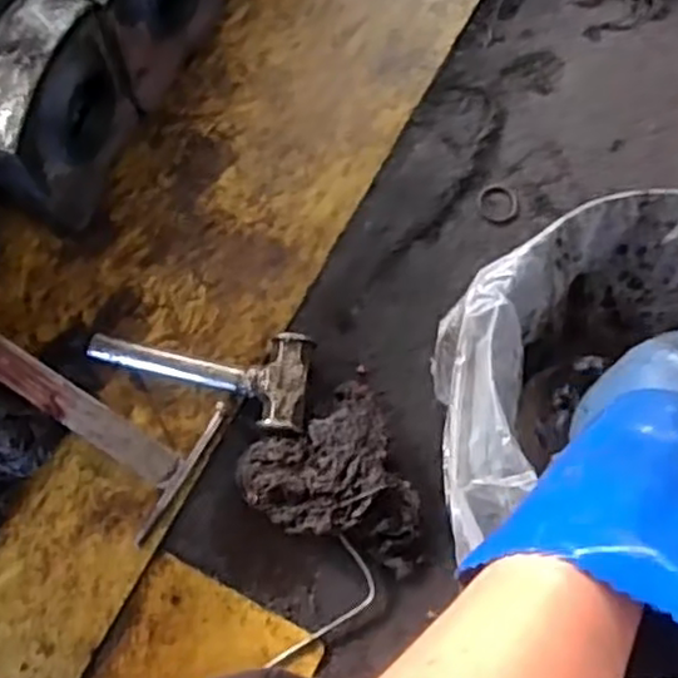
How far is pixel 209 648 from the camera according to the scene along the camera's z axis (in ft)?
2.249

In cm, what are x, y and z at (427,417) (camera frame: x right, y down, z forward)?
(7.9, 7.6, 75.6)

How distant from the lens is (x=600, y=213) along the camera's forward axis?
64.7 cm

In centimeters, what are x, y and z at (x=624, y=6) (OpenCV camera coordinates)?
(29.5, -34.6, 90.7)

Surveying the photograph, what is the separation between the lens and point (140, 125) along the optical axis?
83.9 cm

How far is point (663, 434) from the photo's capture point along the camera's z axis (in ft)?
1.162

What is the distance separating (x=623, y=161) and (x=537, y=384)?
0.273 metres

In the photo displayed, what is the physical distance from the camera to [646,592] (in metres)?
0.286

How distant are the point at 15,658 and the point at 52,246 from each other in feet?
1.288

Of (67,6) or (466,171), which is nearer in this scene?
(67,6)

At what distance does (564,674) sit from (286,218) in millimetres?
615

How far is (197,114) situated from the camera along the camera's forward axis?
0.848m

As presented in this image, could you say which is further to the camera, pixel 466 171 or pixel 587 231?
pixel 466 171

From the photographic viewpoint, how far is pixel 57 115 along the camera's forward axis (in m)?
0.675

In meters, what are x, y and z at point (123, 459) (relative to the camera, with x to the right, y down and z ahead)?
(-0.202, 0.113, 0.726)

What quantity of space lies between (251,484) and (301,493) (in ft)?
0.152

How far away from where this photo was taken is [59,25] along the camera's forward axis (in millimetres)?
671

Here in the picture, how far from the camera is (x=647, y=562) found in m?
0.291

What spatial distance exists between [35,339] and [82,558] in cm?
21.6

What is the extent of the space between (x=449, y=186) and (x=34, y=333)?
435mm
